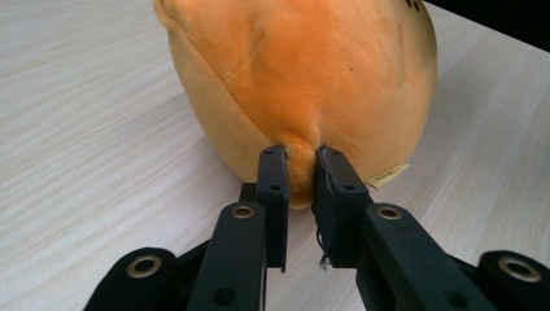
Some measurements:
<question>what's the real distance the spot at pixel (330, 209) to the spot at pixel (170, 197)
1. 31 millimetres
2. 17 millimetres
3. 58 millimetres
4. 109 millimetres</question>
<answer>4. 109 millimetres</answer>
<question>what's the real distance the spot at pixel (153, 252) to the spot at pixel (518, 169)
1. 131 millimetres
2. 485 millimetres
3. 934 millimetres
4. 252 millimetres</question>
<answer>4. 252 millimetres</answer>
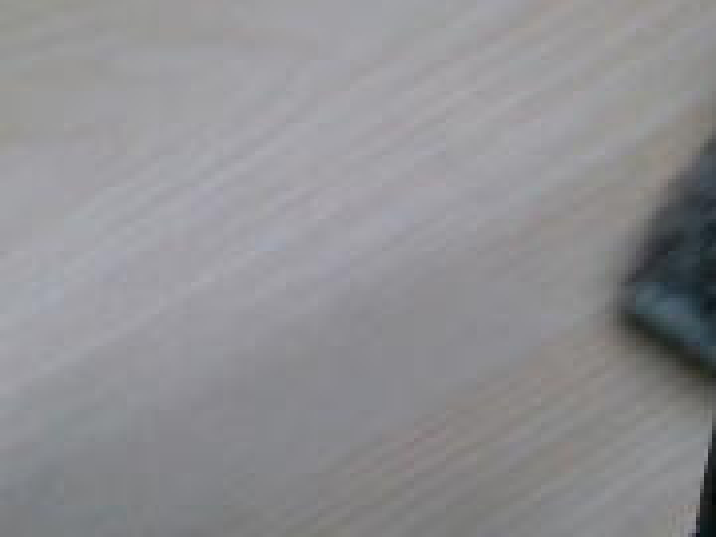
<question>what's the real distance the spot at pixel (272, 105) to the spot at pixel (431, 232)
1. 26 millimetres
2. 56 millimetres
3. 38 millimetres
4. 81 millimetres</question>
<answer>3. 38 millimetres</answer>
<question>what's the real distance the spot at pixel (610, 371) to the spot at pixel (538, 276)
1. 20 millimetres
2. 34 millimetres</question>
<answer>1. 20 millimetres</answer>
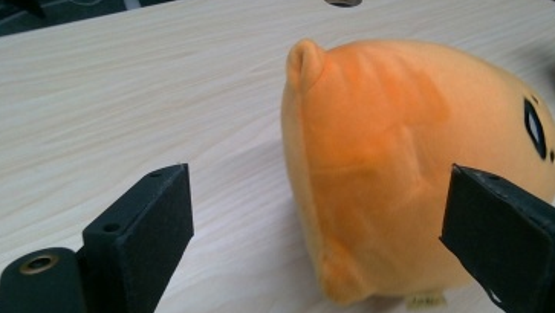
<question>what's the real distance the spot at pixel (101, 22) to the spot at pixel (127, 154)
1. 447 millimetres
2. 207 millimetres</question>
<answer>2. 207 millimetres</answer>
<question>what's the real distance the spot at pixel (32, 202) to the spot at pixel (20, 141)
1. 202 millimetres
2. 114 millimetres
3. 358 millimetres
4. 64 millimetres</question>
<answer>4. 64 millimetres</answer>
